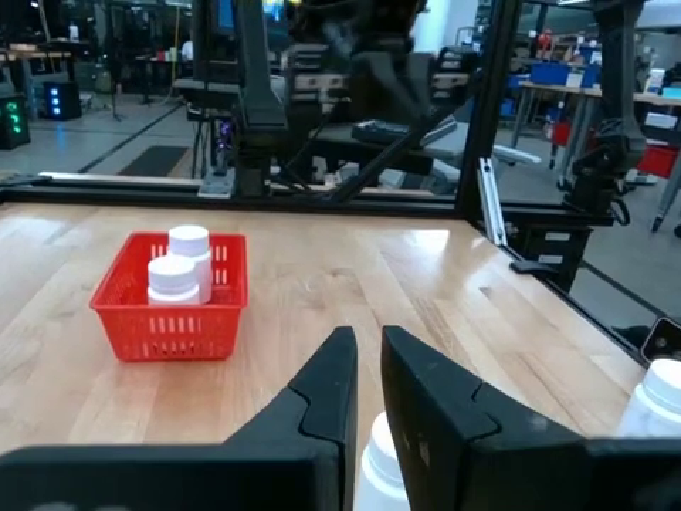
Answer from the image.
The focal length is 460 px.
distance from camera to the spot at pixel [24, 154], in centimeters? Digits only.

355.2

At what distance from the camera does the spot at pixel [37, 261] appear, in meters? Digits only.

0.499

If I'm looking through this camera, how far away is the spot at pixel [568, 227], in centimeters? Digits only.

81.6

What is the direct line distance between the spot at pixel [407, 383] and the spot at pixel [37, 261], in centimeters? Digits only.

54.6

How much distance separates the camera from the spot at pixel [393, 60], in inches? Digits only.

16.1

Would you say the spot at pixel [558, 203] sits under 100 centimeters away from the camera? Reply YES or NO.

YES

